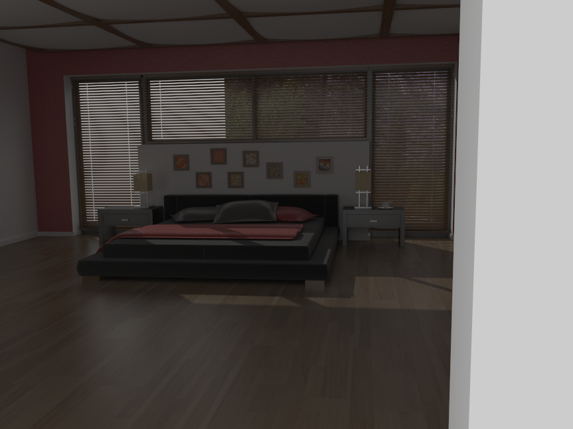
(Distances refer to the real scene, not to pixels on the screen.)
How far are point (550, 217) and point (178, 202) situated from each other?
664cm

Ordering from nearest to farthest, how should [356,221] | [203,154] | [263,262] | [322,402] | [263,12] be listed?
[322,402] → [263,262] → [263,12] → [356,221] → [203,154]

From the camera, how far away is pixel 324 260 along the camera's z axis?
16.4 feet

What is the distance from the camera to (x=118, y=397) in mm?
2697

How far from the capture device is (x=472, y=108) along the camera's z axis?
2.95 feet

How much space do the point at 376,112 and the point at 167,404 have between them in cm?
538

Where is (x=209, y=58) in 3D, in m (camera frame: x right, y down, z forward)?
(-0.95, -1.93, 7.30)

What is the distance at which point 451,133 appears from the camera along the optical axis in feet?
23.7

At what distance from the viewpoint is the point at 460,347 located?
0.99 metres

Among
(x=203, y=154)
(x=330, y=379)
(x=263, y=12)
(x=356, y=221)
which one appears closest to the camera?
(x=330, y=379)

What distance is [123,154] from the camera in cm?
775

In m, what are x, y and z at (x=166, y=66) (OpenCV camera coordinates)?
(-1.51, -1.85, 7.38)

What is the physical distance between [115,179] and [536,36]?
749cm

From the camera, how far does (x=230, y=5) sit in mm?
5115

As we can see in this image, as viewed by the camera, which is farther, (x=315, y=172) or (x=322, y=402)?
(x=315, y=172)

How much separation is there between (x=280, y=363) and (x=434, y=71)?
506 cm

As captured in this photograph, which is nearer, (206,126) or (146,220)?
(146,220)

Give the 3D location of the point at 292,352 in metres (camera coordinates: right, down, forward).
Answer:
(0.03, 0.77, 3.29)

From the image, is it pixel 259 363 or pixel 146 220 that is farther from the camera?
pixel 146 220

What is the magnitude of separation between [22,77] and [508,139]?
25.6ft

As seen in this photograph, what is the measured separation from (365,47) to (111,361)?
513 cm

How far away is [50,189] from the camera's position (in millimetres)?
7771

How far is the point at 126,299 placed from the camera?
4.48 metres
